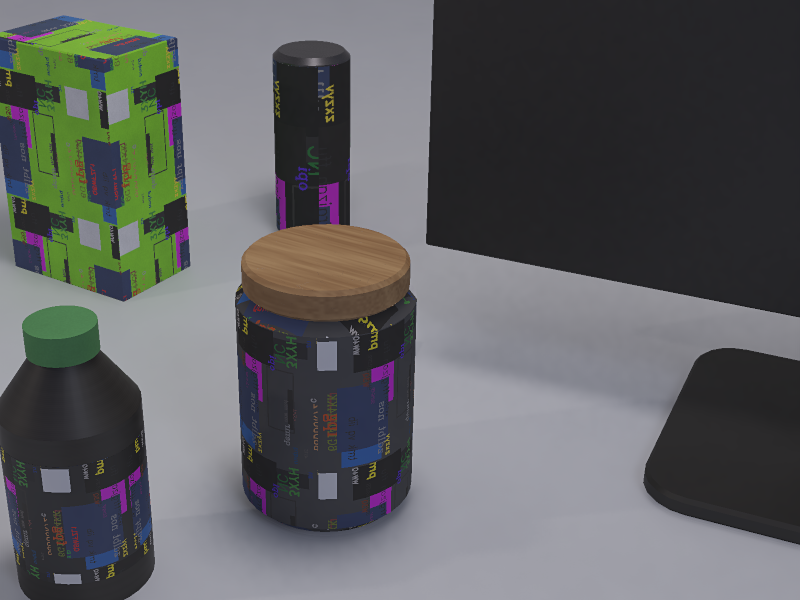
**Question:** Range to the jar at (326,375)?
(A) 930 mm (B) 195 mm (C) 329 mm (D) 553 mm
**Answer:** (D) 553 mm

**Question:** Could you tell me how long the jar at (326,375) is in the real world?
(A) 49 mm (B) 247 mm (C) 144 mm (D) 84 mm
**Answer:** (C) 144 mm

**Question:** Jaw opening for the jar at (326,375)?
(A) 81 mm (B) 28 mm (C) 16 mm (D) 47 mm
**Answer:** (A) 81 mm

